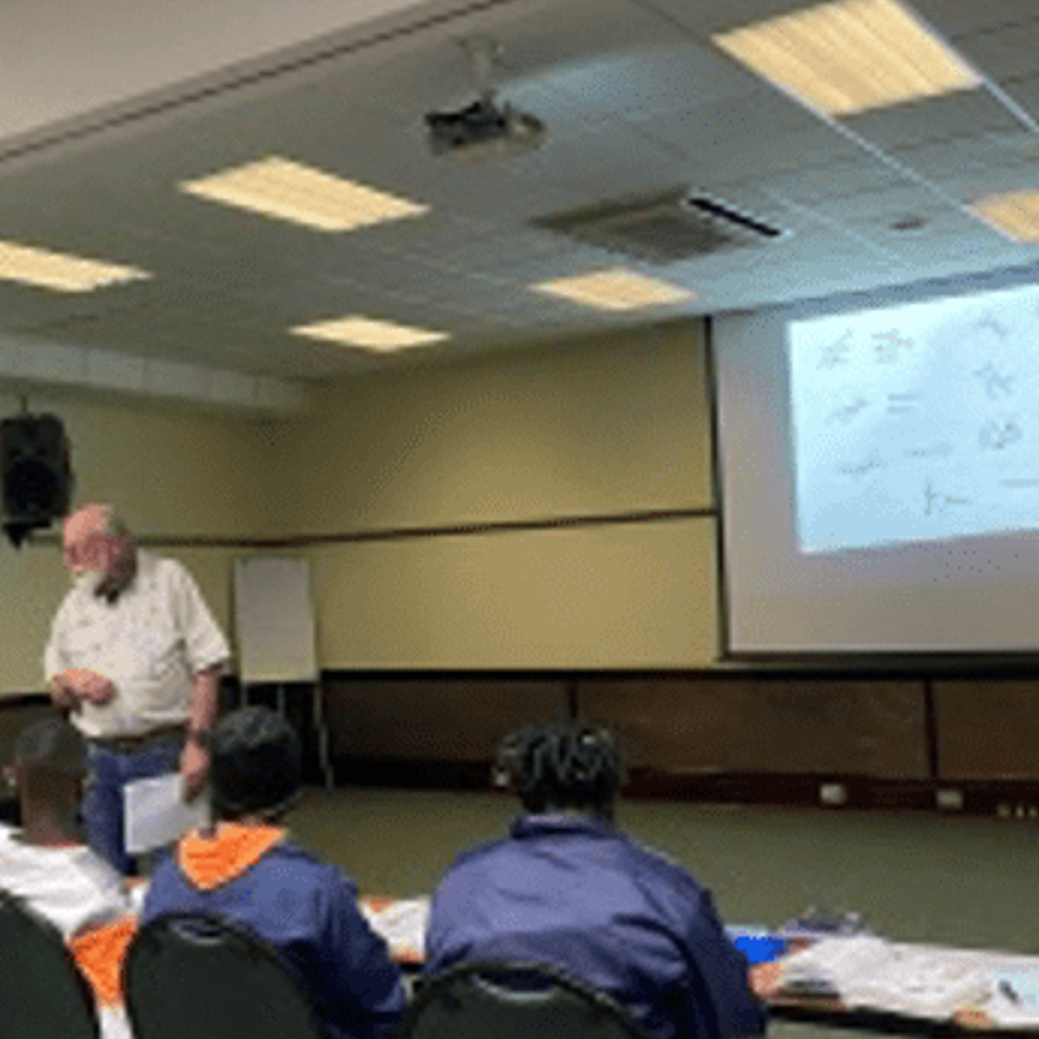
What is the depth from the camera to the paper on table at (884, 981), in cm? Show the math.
Opposite edges: (779, 961), (990, 996)
Real size across the view ≈ 34.0 cm
Apparent size = √((990 − 779)² + (996 − 961)²) = 214 px
Focal length ≈ 1500 px
Distance = focal length × real size / apparent size = 1500 × 34.0 / 214 = 238.3 cm
